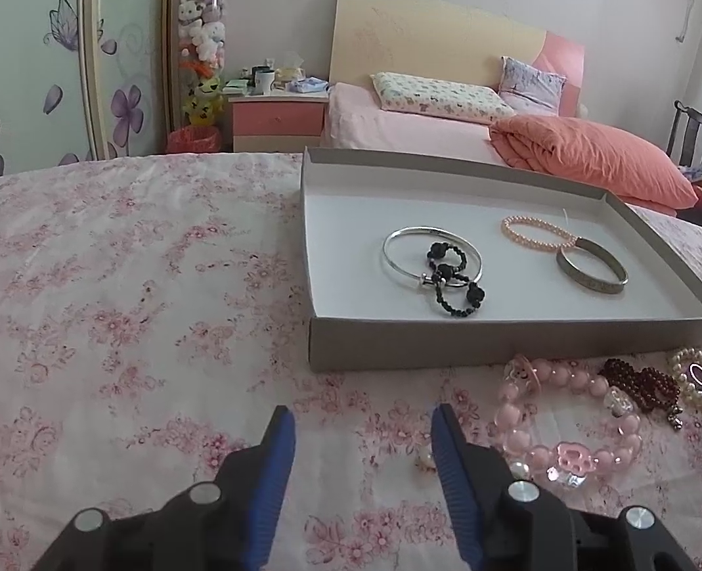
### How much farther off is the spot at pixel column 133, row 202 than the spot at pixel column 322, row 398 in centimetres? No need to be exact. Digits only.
13

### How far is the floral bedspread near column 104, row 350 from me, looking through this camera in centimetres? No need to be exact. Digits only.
18

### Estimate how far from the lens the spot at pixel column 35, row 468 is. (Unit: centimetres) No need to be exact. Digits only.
12

